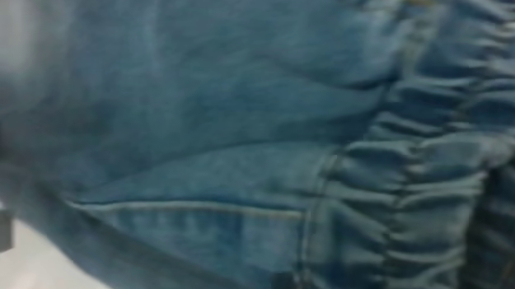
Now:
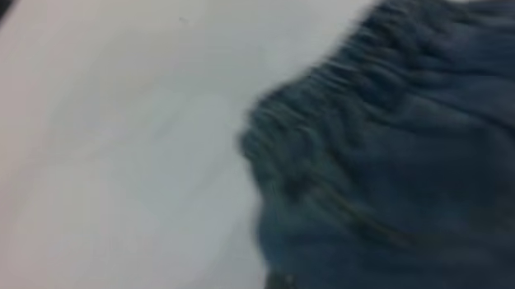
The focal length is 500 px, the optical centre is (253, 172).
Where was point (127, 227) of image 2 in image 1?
out of view
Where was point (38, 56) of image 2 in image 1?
out of view
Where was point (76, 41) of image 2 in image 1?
out of view
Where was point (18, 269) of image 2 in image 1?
out of view
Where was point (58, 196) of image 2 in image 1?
out of view
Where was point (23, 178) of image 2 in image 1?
out of view
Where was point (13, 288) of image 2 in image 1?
out of view
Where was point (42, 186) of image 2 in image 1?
out of view
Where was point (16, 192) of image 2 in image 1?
out of view
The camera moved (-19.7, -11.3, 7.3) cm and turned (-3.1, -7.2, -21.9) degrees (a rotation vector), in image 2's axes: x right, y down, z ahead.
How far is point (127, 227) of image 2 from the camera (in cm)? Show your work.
Same point in image 1: out of view, so can't triangulate
Depth by eye ≈ 42.3 cm
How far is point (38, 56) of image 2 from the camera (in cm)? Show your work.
Same point in image 1: out of view, so can't triangulate
Depth by eye ≈ 56.6 cm
